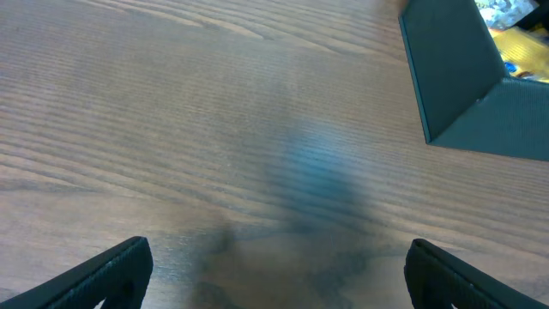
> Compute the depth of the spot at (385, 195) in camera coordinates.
Roughly 0.208 metres
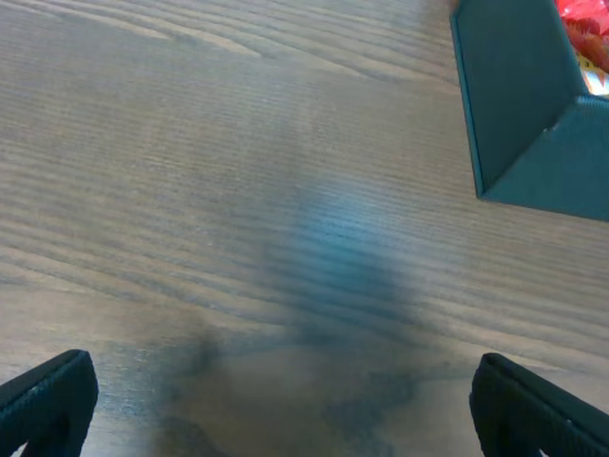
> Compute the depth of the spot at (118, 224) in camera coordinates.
Roughly 0.196 metres
